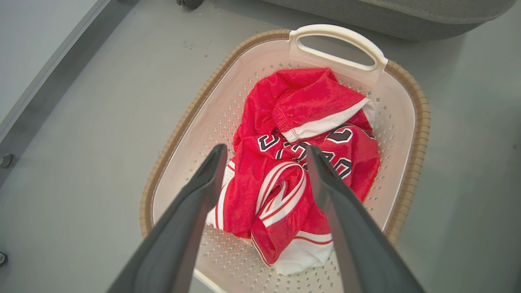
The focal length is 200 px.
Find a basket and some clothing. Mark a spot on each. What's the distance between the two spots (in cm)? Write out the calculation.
Basket: at (230, 270), depth ≈ 22.1 cm
Clothing: at (304, 111), depth ≈ 25.1 cm
Difference in the image plane ≈ 20.4 cm
Depth difference = 25.1 − 22.1 = 3.0 cm
Straight-line distance = √(difference in the image plane² + depth difference²) = √(20.4² + 3.0²) = 20.6 cm
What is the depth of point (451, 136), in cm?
31.5
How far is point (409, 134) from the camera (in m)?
0.202
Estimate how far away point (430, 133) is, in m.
0.322
